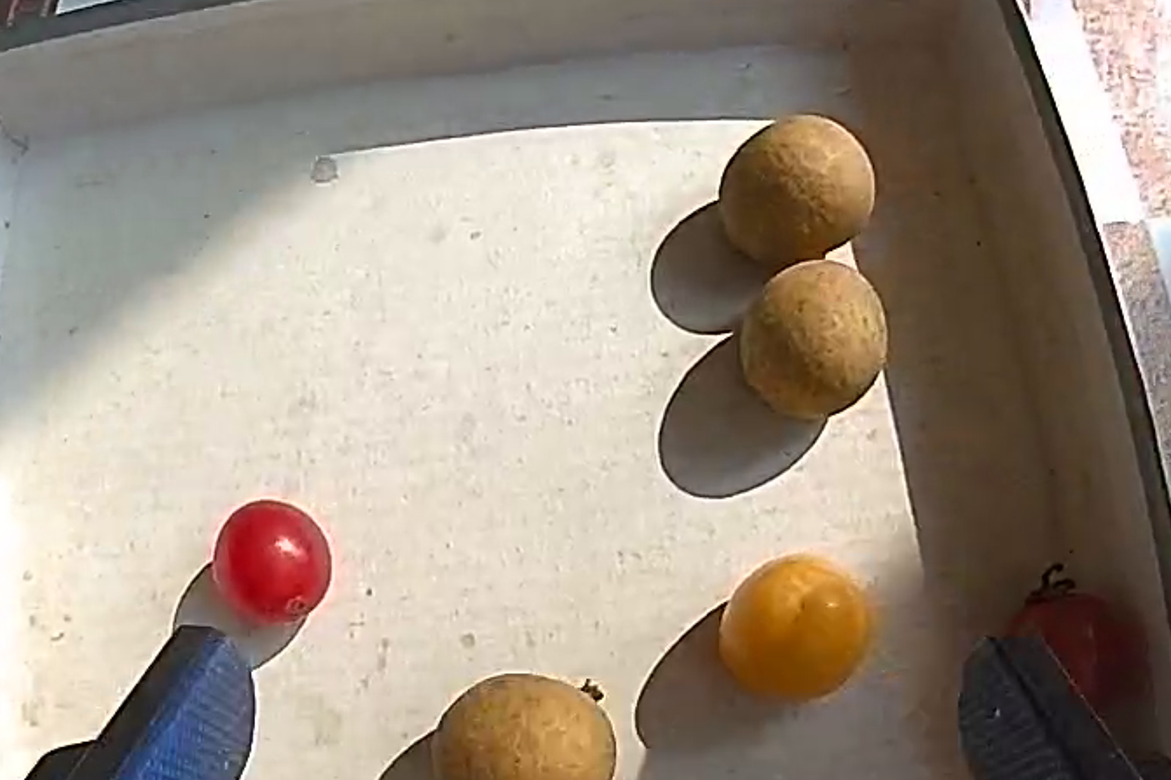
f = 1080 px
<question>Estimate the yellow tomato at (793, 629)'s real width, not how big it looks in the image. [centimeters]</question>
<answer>~2.5 cm</answer>
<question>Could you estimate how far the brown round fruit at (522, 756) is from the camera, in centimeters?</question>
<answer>~14.7 cm</answer>
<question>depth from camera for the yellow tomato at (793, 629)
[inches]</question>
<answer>~6.2 in</answer>
